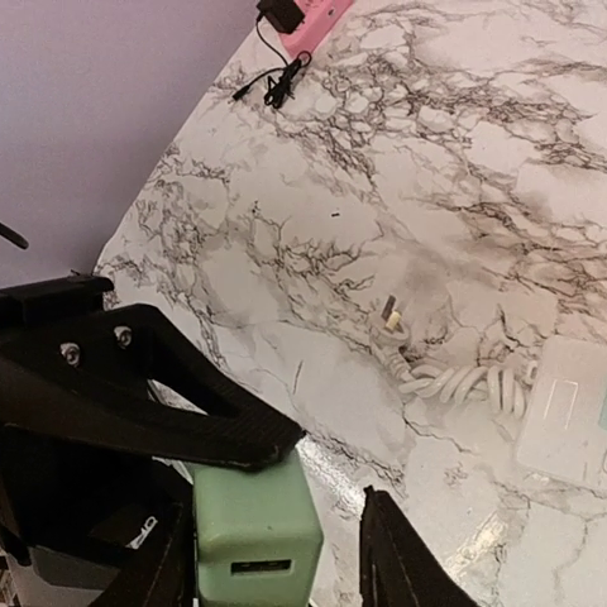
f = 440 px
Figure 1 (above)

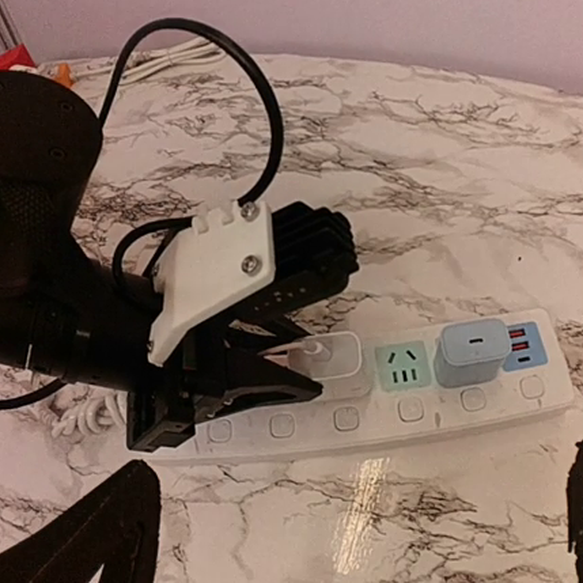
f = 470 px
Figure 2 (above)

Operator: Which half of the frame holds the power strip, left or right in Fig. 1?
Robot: right
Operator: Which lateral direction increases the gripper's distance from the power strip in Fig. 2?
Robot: left
